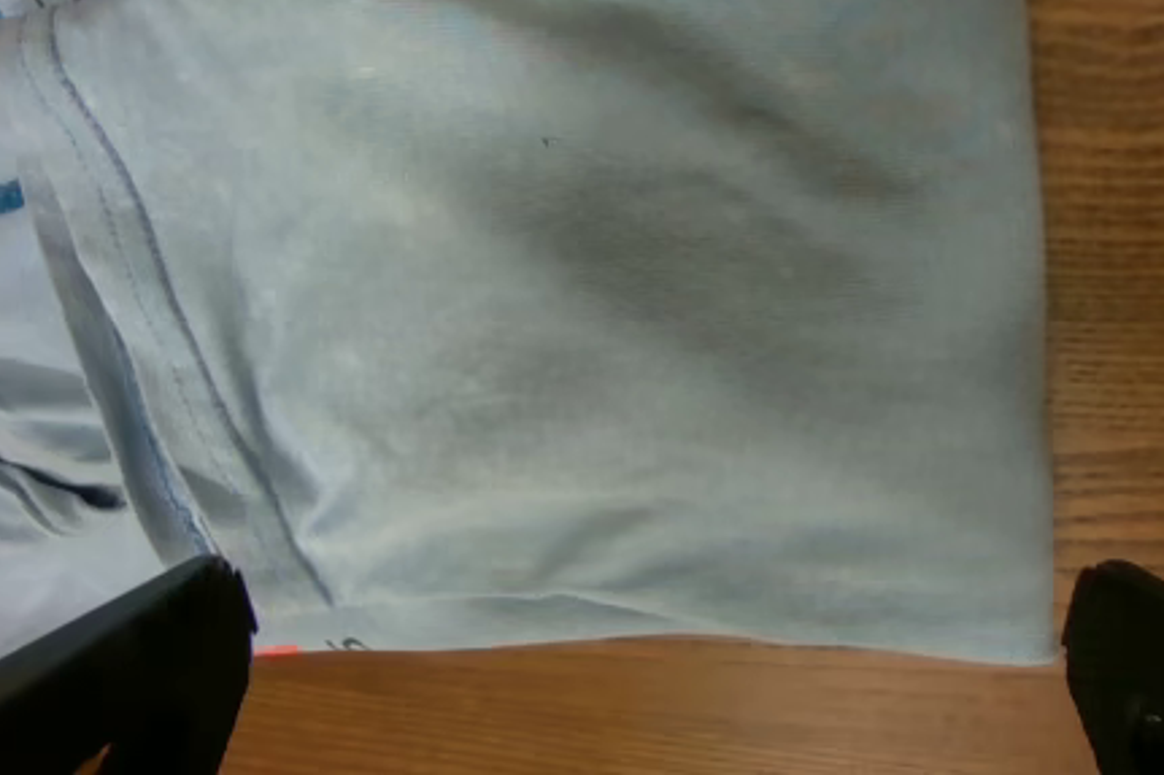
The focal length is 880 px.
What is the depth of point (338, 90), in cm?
19.3
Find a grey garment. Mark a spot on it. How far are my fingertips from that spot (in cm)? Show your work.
Where the fingertips would meet: pixel (655, 607), depth ≈ 9.5 cm
Grey garment: pixel (541, 225), depth ≈ 19.9 cm
Forward = object depth - fingertip depth = 19.9 - 9.5 = 10.4 cm
Right of the fingertips ≈ -2.6 cm
Down from the fingertips ≈ -4.8 cm
Distance = √(forward² + right² + down²) = √(10.4² + (-2.6)² + (-4.8)²) = 11.7 cm
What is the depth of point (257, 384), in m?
0.230
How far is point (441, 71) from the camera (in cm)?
18.7
